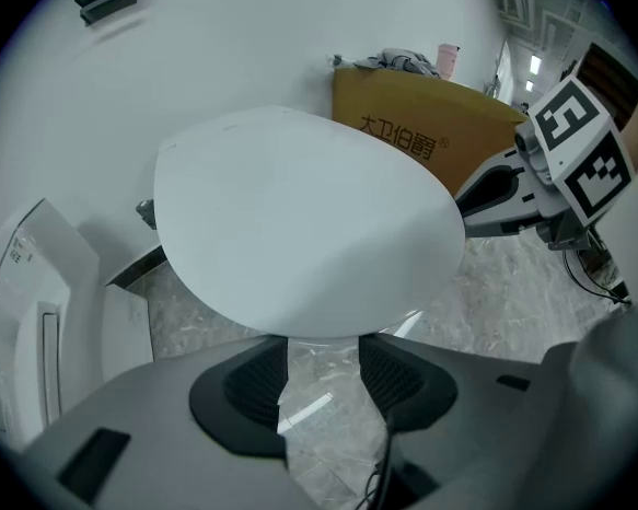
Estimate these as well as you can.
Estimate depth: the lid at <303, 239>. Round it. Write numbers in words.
eleven centimetres
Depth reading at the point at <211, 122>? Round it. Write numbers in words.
thirty-eight centimetres
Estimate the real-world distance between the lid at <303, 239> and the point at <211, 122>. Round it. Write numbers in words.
fifty-seven centimetres
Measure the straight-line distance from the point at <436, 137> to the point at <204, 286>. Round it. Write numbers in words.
sixty-nine centimetres
